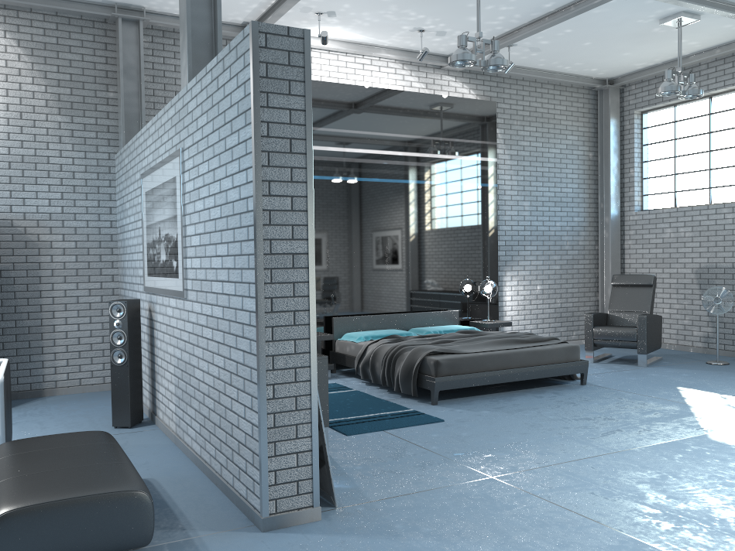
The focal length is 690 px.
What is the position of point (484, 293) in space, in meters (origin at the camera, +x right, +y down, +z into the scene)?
(1.55, 0.24, 9.10)

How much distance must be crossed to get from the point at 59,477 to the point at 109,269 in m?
4.43

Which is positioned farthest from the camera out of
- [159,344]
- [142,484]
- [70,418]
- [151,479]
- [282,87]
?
[70,418]

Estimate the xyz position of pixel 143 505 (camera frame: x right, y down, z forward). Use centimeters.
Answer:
(-101, 104, 307)

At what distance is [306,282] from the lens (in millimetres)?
3474

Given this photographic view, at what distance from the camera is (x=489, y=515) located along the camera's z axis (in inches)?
140

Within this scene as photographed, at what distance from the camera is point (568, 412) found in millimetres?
5918

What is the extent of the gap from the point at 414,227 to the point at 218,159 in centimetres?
520

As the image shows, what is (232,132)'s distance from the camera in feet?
12.0

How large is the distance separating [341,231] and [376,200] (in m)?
0.64

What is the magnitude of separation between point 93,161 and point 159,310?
257cm

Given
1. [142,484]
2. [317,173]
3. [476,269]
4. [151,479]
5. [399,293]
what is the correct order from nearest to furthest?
[142,484] < [151,479] < [317,173] < [399,293] < [476,269]

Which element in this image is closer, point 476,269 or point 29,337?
point 29,337

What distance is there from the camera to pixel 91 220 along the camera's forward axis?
7189mm

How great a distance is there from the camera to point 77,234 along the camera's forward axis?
7.12 metres

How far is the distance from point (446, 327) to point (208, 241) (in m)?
4.87

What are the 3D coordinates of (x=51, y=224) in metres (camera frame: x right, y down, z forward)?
(-3.23, -0.53, 7.01)

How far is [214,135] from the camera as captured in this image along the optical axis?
3.96 meters

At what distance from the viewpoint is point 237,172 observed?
3.59 m

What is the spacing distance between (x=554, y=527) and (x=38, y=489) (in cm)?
242

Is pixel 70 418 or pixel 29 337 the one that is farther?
pixel 29 337

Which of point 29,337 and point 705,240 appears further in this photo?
point 705,240

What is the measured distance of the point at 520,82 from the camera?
390 inches
